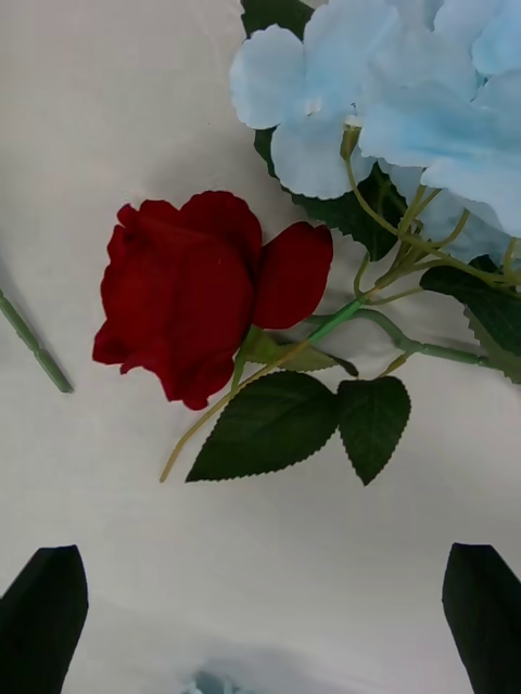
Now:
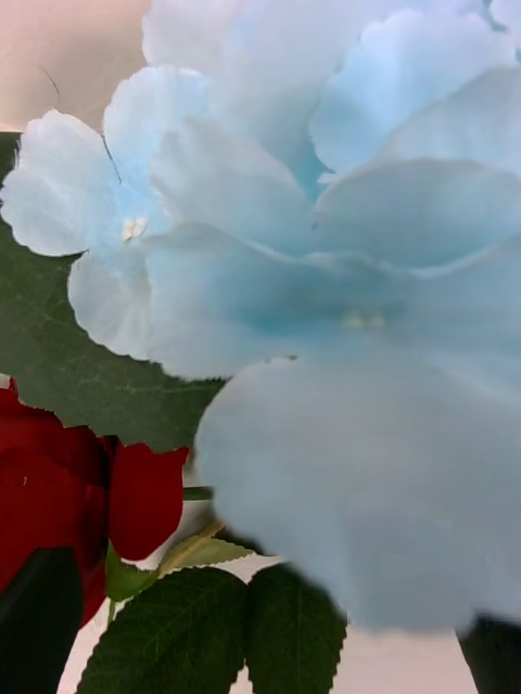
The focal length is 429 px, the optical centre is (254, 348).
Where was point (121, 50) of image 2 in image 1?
out of view
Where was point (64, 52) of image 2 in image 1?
out of view
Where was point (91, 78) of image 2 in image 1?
out of view
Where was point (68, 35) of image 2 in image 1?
out of view
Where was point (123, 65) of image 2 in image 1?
out of view
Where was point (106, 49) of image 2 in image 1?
out of view
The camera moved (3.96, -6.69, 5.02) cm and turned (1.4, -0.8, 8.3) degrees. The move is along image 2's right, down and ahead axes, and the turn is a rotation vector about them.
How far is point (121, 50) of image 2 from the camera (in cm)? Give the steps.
In image 1: out of view, so can't triangulate
Depth by eye ≈ 10.2 cm
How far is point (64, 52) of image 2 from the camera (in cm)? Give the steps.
In image 1: out of view, so can't triangulate
Depth by eye ≈ 10.3 cm
